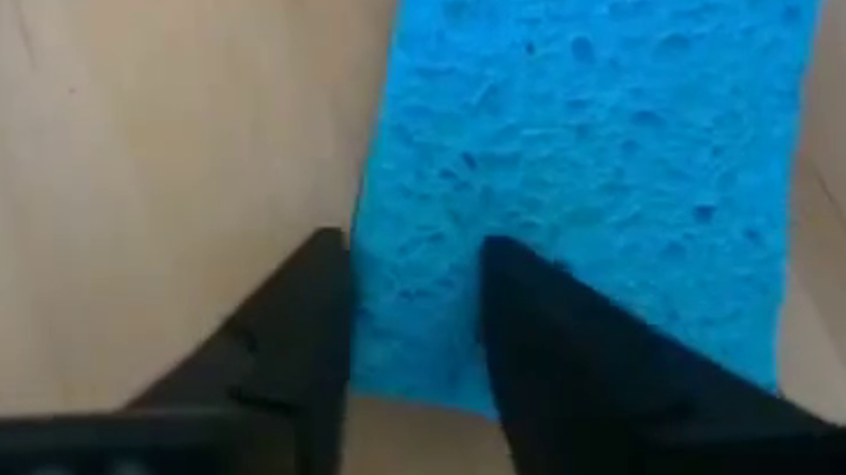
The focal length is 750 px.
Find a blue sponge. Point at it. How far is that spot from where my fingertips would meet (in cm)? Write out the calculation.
Where the fingertips would meet: at (426, 269), depth ≈ 11.0 cm
Blue sponge: at (589, 126), depth ≈ 10.4 cm
Forward = object depth - fingertip depth = 10.4 - 11.0 = -0.6 cm
Right of the fingertips ≈ 2.2 cm
Down from the fingertips ≈ -2.1 cm
Distance = √(forward² + right² + down²) = √((-0.6)² + 2.2² + (-2.1)²) = 3.1 cm
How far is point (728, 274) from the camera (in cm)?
10.1
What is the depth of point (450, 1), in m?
0.105
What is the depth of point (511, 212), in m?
0.101
